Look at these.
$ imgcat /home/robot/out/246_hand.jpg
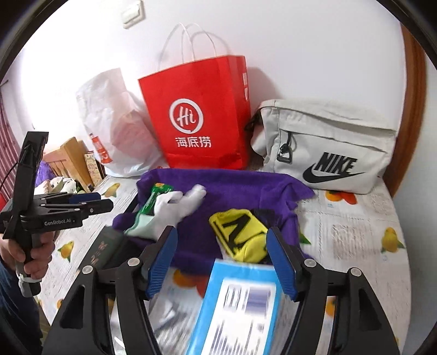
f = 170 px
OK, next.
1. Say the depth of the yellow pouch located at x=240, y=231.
The depth is 25.9 centimetres.
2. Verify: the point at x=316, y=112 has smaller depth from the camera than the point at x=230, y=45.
yes
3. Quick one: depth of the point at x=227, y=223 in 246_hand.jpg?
Roughly 27.8 centimetres.
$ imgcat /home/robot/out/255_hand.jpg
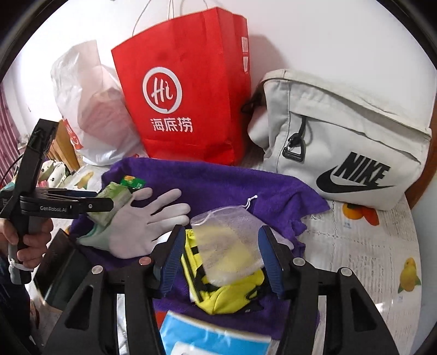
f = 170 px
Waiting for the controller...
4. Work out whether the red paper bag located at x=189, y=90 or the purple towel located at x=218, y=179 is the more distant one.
That's the purple towel.
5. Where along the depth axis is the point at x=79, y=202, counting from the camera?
13.7 centimetres, roughly.
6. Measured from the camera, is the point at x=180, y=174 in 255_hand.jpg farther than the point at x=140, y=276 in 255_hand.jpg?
yes
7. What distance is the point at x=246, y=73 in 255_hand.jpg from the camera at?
The depth is 23.8 centimetres.
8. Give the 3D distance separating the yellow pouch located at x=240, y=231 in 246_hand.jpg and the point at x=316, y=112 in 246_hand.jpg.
Roughly 25.8 centimetres.
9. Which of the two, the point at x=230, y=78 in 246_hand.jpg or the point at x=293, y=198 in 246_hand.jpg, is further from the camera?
The point at x=293, y=198 in 246_hand.jpg is farther.
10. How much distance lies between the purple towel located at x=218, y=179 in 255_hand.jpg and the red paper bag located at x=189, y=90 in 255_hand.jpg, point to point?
About 14.8 centimetres apart.
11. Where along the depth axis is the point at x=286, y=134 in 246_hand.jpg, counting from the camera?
Depth: 30.6 centimetres.
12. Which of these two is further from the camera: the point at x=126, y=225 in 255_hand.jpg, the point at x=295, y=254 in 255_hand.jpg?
The more distant is the point at x=126, y=225 in 255_hand.jpg.
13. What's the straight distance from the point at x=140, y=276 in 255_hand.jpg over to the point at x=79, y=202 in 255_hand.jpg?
Somewhere around 14.5 centimetres.
